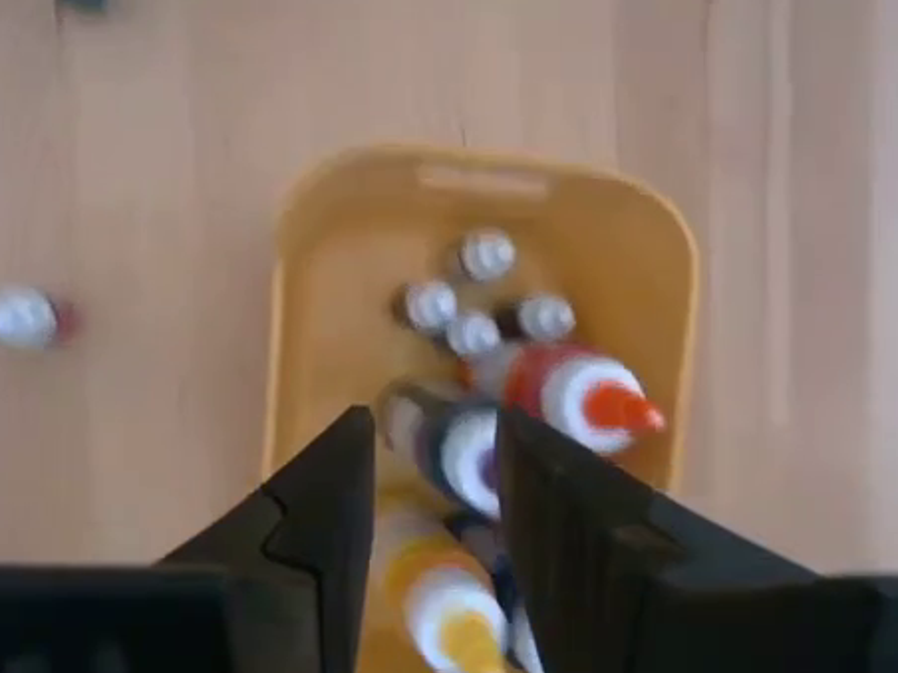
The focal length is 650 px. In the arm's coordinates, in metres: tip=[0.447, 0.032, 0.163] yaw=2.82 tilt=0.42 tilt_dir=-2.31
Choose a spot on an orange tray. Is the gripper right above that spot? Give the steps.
Orange tray: at (384, 207)
Going straight down, the gripper lands at: (324, 397)
Offset right in the image ≈ 0.021 m
Offset up in the image ≈ 0.079 m
Image right, in the arm's axes = (cos(yaw), sin(yaw)) = (cos(2.82), sin(2.82)) = (-0.949, 0.316)
Image up, in the arm's axes = (-sin(yaw), cos(yaw)) = (-0.316, -0.949)
Move = offset right × image right + offset up × image up = 0.021 × (-0.949, 0.316) + 0.079 × (-0.316, -0.949) = (-0.045, -0.068) m
Goal = tip + move = (0.447, 0.032) + (-0.045, -0.068) = (0.402, -0.036) m
Length of the move = √((-0.045)² + (-0.068)²) = 0.082 m
Lined up (within 0.02 m)? 0.082 ≥ 0.02, so no
